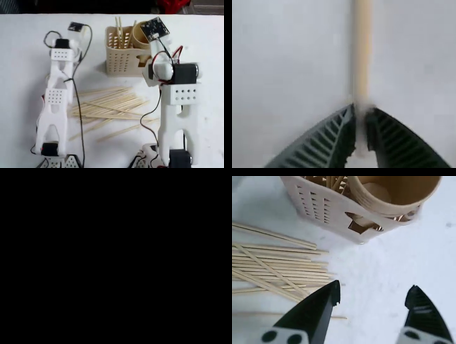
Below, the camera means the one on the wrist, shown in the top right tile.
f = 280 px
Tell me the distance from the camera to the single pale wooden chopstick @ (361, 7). approx. 13.0 cm
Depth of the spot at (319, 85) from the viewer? approx. 14.1 cm
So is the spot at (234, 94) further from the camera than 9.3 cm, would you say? yep
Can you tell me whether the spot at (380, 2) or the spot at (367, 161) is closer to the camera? the spot at (380, 2)
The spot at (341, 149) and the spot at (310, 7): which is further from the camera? the spot at (310, 7)
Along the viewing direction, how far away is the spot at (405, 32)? approx. 12.7 cm
